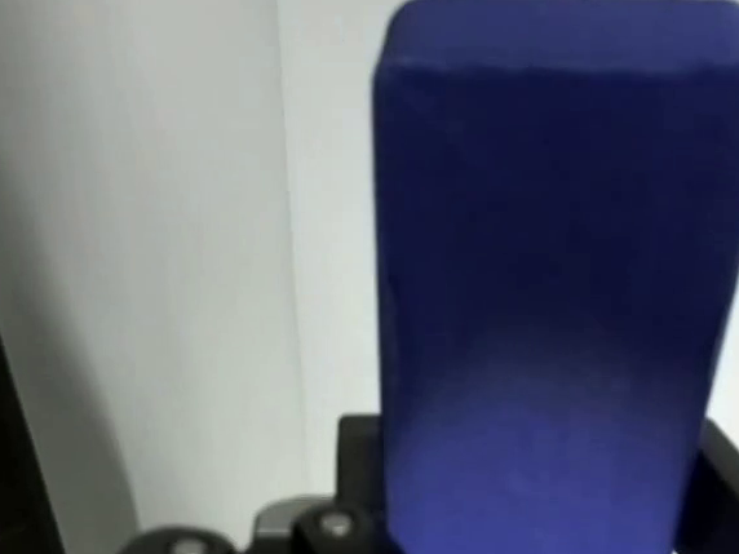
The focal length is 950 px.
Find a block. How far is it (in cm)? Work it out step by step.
Location: (549, 288)
Edges: (380, 331), (720, 344)
Size in pixels = √((720 − 380)² + (344 − 331)²) = 340 px
True size ≈ 4.9 cm
Distance from the camera = focal length × true size ÷ size in pixels = 950 × 4.9 ÷ 340 = 13.7 cm
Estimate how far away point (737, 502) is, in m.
0.136
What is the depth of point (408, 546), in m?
0.161
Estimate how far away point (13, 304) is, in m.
1.335
